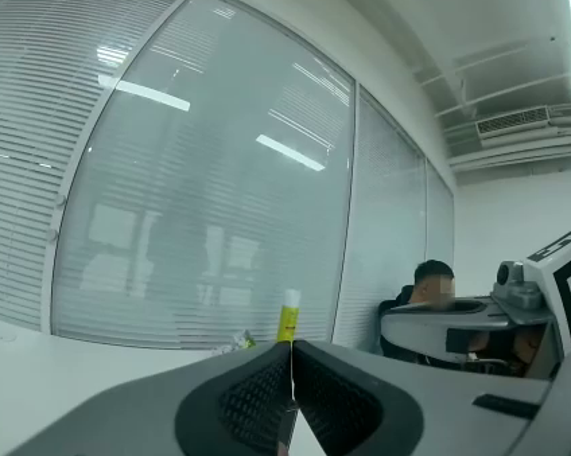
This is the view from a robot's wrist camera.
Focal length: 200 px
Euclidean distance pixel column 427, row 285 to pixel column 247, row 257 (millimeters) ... 889
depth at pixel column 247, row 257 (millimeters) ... 698
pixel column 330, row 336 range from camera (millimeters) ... 883
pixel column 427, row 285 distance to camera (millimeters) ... 876
